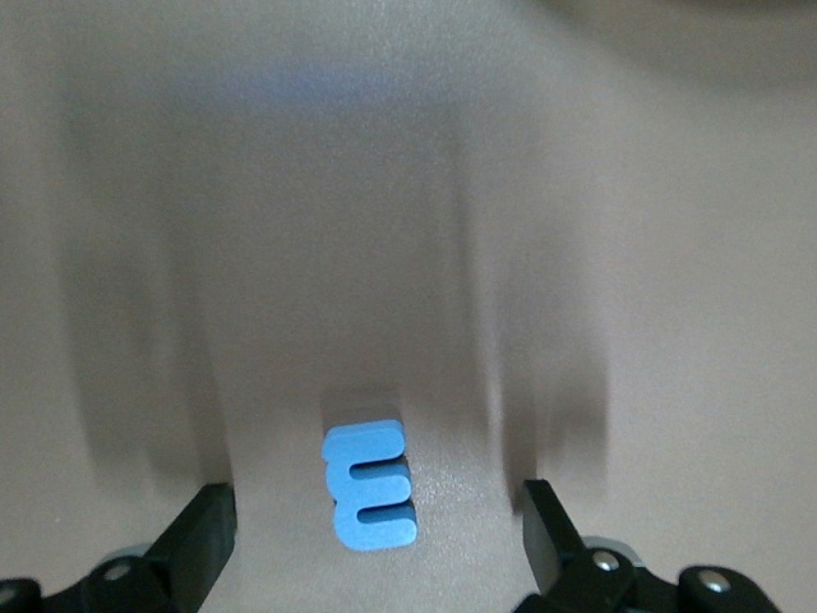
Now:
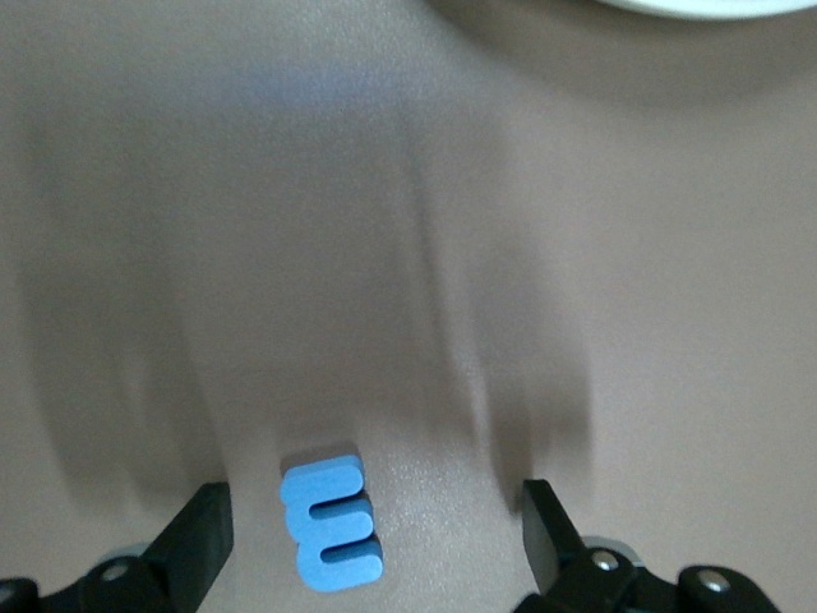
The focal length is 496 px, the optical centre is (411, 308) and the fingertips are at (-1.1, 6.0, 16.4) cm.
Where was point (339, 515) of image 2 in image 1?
[378, 477]
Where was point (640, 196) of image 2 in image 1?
[702, 183]
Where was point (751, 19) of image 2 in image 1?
out of view
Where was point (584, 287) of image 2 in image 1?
[624, 280]
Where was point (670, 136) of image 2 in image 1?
[745, 118]
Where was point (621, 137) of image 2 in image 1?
[692, 118]
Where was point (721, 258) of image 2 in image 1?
[782, 252]
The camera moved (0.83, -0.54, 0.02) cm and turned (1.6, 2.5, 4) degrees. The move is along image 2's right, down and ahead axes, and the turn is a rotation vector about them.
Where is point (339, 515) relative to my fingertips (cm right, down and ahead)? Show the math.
Match in image 1: (378, 477)
Lens distortion: small
With the camera's turn undone = (378, 477) rotated by (-1.6, -2.5, -4) degrees = (368, 496)
Parallax in x = 368 - 339 = 29 px
Pixels from centre = 368 - 411 = -43 px
Depth = (focal length * move right - pixels from centre * move ahead) / parallax = (496 * 0.83 - (-43) * 0.02) / 29 = (411.68 - (-0.86)) / 29 = 412.54 / 29 = 14.2 cm
Right of the camera = (x - centre x) * depth / focal length = (339 - 411) * 14.2 / 496 = -2.1 cm
Down from the camera = (y - centre y) * depth / focal length = (515 - 308) * 14.2 / 496 = 5.9 cm
Offset = (right, down, depth) - fingertips = (-2.1, 5.9, 14.2) - (-1.1, 6.0, 16.4) = (-1.0, -0.1, -2.2) cm
Between the fingers? yes
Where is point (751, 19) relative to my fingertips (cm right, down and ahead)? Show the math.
Match in image 1: out of view, so can't triangulate
Depth by eye: about 14.7 cm
Right of the camera: about 10.2 cm
Down from the camera: about -8.7 cm
Offset = (right, down, depth) - fingertips = (10.2, -8.7, 14.7) - (-1.1, 6.0, 16.4) = (11.3, -14.7, -1.7) cm
Between the fingers? no
